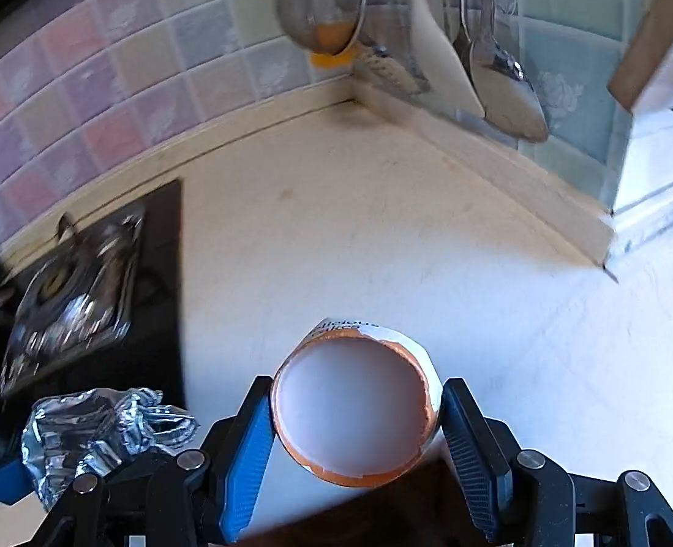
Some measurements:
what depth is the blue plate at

No blue plate in this image

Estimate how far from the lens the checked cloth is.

Can't see any checked cloth

Can the camera see the paper cup right now? Yes or no?

Yes

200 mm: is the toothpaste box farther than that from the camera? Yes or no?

No toothpaste box visible

From this vantage point, how far off is point x=299, y=324?

Approx. 246 mm

Tell me if point x=667, y=165 is beyond 100 mm from the camera. Yes or no?

Yes

